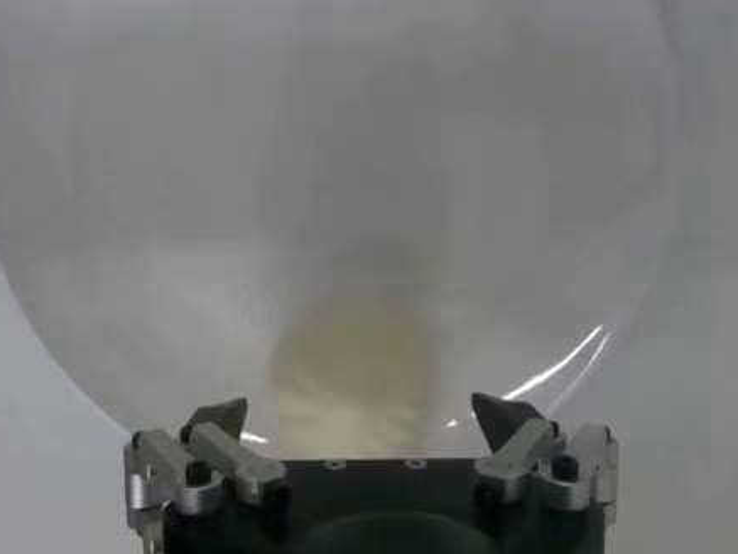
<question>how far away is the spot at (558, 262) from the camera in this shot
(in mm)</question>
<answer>roughly 286 mm</answer>
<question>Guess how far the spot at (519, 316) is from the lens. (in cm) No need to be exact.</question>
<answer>roughly 29 cm</answer>
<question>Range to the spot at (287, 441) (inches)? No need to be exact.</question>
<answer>roughly 11 in</answer>
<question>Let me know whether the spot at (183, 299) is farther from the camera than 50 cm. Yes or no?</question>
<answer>no</answer>
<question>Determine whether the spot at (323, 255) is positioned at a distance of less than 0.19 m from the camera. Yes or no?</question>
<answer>no</answer>
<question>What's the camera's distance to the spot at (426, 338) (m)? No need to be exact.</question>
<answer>roughly 0.29 m</answer>
